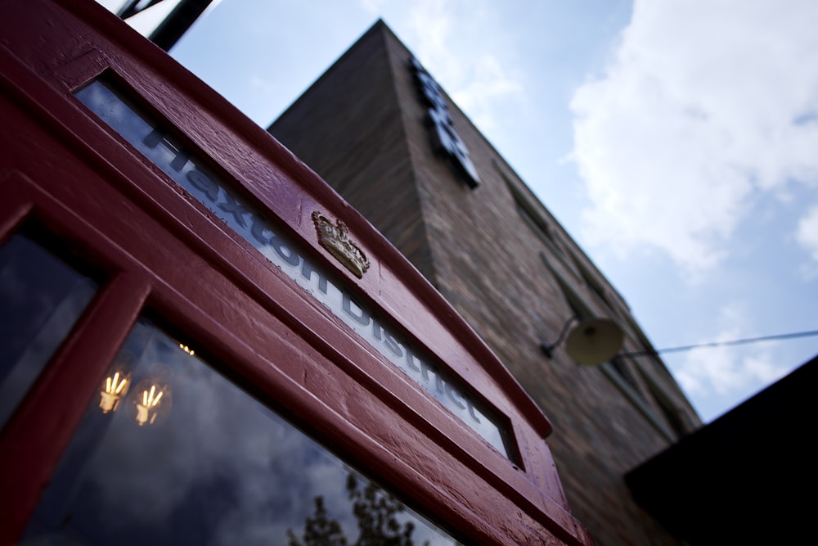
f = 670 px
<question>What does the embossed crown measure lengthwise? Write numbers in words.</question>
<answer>Twelve centimetres</answer>
